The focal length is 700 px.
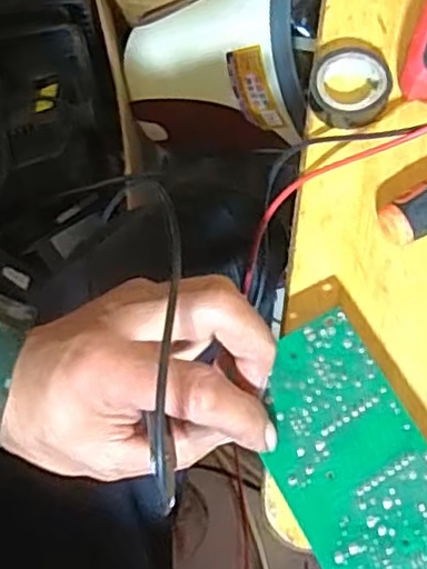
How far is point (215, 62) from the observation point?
2.528 feet

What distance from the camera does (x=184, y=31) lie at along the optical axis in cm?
80.9

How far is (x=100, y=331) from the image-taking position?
1.055 feet

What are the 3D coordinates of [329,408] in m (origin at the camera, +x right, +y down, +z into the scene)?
(0.055, 0.058, 0.337)

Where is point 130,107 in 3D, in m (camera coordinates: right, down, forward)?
(-0.101, -0.220, 0.864)

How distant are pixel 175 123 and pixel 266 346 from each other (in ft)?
1.96

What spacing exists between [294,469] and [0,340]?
0.15 m

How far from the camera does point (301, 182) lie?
0.39m

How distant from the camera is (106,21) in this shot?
33.26 inches

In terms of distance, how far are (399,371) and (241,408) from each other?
10.2 centimetres

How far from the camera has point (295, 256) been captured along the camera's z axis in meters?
0.38

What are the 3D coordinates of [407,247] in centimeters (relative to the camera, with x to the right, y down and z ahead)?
(10.7, -2.1, 37.9)

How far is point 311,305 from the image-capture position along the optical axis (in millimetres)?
378

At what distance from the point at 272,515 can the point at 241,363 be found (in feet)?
0.28

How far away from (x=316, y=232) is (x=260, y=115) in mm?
412

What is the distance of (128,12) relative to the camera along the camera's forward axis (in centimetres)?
93.3

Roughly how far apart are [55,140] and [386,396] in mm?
506

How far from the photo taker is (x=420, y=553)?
1.036ft
